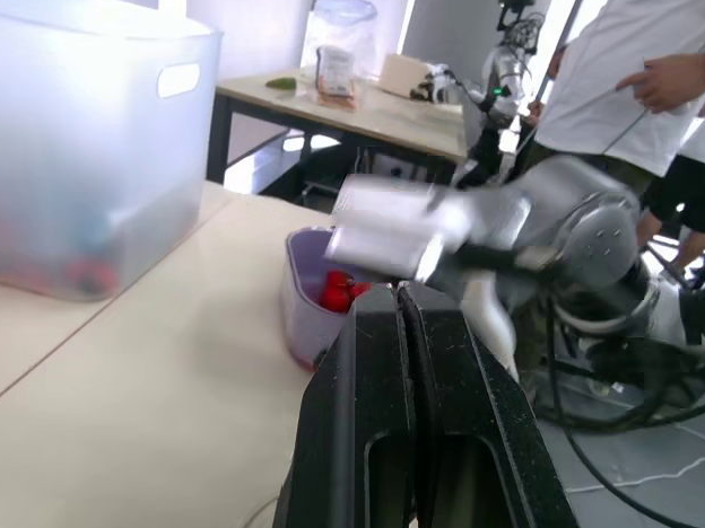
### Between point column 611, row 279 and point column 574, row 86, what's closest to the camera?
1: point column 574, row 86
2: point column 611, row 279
2

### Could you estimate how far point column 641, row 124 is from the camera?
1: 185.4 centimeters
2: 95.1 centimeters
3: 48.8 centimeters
2

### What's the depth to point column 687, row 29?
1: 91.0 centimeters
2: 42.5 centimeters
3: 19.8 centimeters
1

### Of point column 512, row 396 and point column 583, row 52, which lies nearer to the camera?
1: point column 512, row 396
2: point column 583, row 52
1

